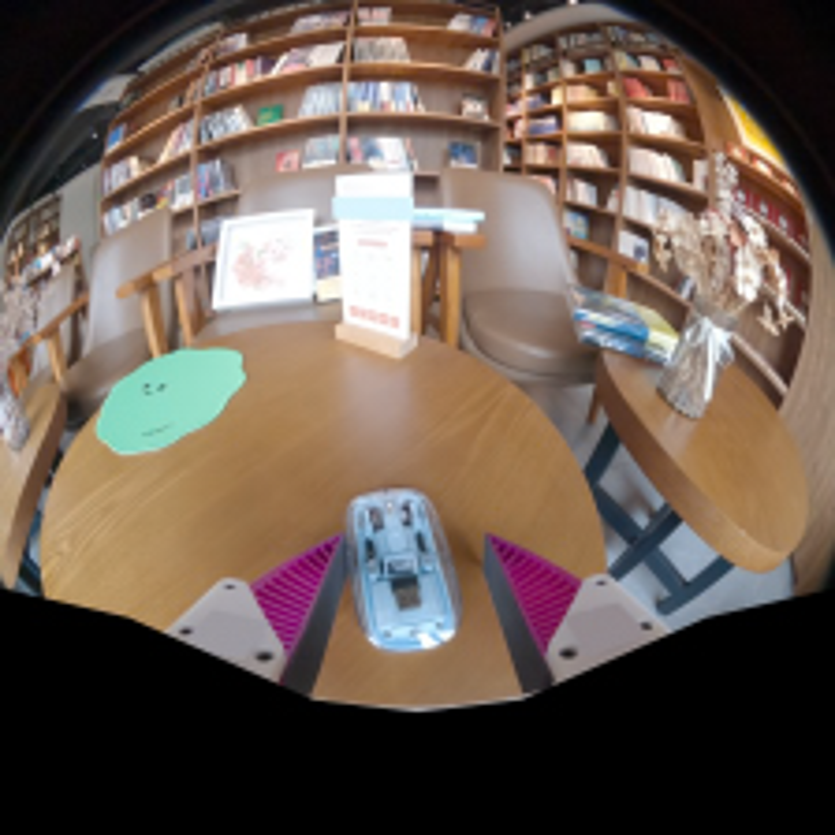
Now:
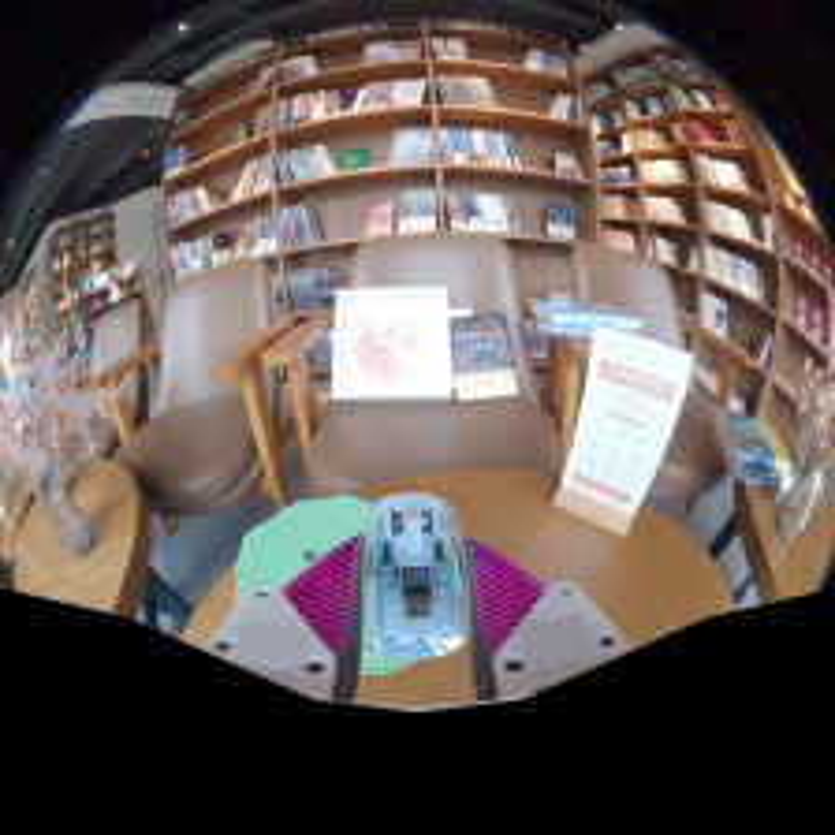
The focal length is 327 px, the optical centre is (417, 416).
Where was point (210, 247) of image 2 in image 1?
[137, 208]
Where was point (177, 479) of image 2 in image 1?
[90, 389]
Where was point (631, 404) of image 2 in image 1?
[373, 228]
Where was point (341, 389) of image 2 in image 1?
[220, 300]
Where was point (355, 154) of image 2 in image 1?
[271, 111]
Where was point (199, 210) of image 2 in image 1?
[129, 177]
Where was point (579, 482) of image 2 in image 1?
[355, 315]
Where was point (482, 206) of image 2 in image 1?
[382, 148]
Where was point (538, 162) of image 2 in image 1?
[447, 108]
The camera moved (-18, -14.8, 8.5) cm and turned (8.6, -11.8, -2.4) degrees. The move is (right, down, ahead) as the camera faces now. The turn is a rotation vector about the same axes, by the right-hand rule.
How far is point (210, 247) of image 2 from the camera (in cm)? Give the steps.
Same point in image 1: (137, 208)
Lens distortion: too large to triangulate
Depth by eye ≈ 151.4 cm
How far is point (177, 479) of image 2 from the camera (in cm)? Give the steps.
Same point in image 1: (90, 389)
Lens distortion: too large to triangulate
Depth by eye ≈ 56.1 cm
